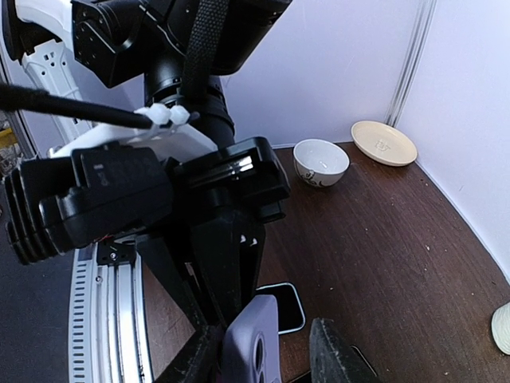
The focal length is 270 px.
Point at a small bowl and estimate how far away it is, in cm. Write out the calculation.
Position in the image: (321, 163)
Opposite edges: (293, 150), (343, 175)
Span in the image = √((343 - 293)² + (175 - 150)²) = 56 px
Physical span ≈ 11.4 cm
Distance from the camera = focal length · physical span / span in the image = 270 · 11.4 / 56 = 55.0 cm
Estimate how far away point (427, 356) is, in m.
0.31
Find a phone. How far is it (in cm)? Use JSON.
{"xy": [291, 313], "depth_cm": 35.7}
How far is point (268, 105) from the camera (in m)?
0.63
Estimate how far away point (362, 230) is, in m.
0.49
